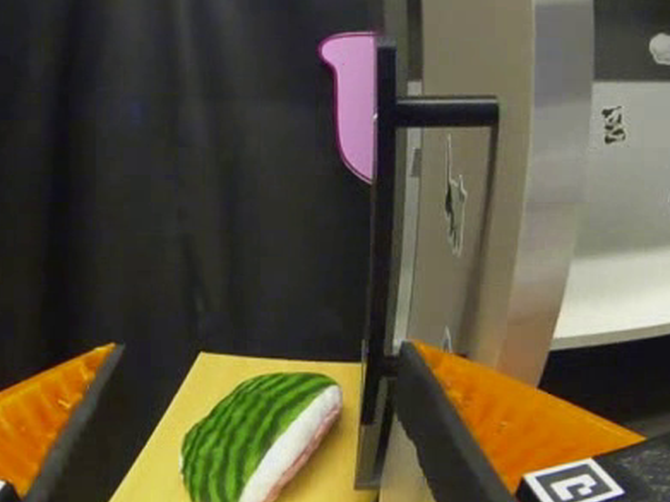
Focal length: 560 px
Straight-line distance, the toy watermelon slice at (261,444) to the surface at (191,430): 120mm.
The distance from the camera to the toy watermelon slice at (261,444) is 655mm.
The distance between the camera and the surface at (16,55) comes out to 557mm.
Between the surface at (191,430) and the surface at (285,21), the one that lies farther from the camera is the surface at (285,21).
